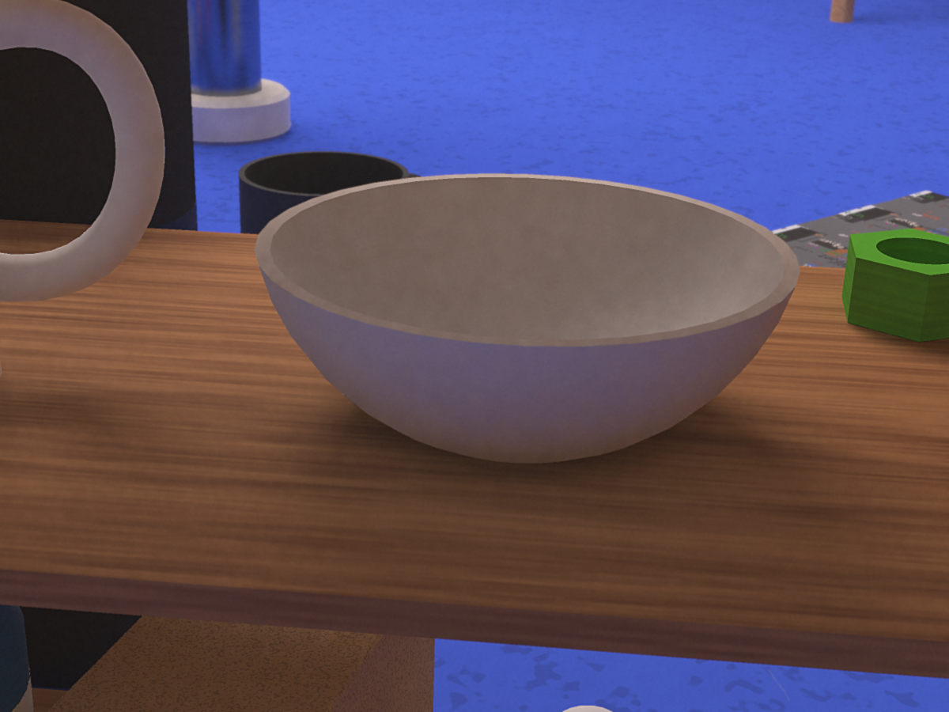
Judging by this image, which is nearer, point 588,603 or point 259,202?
point 588,603

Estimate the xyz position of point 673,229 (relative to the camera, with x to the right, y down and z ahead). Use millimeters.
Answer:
(44, -28, 322)

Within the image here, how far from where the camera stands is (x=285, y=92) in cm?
118.3

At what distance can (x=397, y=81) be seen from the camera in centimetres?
139.5

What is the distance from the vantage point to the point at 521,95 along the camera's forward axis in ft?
4.449

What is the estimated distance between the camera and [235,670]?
0.352m

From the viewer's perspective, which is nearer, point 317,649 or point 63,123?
point 317,649

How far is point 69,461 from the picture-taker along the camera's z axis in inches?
10.81

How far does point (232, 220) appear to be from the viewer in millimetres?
970

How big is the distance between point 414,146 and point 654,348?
941 millimetres

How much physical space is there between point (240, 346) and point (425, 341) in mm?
99

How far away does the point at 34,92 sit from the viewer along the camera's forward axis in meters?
0.409

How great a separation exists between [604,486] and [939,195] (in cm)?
78.6

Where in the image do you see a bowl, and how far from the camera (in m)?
[524, 289], 0.332 m

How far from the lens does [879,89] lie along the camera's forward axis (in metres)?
1.429

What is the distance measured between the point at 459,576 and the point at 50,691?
0.277 m

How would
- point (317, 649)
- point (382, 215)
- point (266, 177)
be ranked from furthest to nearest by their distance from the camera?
point (266, 177)
point (317, 649)
point (382, 215)

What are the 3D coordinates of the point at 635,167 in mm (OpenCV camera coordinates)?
(125, -146, 1128)
